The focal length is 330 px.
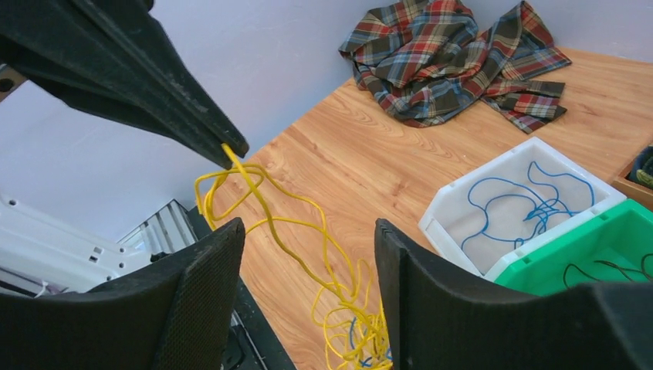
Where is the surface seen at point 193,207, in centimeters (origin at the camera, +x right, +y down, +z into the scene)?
(-28.7, 4.8, 71.2)

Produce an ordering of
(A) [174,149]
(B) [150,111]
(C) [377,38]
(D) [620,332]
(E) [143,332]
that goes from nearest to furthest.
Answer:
(D) [620,332] < (E) [143,332] < (B) [150,111] < (A) [174,149] < (C) [377,38]

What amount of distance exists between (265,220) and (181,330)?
0.514 metres

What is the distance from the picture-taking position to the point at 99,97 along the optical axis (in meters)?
0.133

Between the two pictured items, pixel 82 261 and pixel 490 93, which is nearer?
pixel 82 261

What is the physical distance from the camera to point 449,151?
1.809 ft

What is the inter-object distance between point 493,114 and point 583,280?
30.2cm

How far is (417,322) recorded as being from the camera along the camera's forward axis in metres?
0.085

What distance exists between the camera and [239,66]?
0.669 m

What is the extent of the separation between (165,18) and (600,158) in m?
0.703

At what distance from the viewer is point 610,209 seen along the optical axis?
33.4cm

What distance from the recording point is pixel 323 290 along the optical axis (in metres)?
0.474

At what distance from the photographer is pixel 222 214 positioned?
1.982ft

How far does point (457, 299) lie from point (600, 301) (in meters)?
0.029

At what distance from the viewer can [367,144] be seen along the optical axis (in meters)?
0.625

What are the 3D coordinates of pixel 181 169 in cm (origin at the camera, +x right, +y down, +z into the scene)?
(-31.0, -3.3, 70.7)

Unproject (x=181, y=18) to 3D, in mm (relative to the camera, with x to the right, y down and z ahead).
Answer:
(-252, -289, 570)

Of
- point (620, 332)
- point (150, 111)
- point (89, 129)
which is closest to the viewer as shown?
point (620, 332)

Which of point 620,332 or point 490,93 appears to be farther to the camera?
point 490,93

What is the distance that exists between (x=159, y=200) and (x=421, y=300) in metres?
0.739

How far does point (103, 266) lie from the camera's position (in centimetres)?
35.2

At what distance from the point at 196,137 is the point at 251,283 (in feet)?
1.465
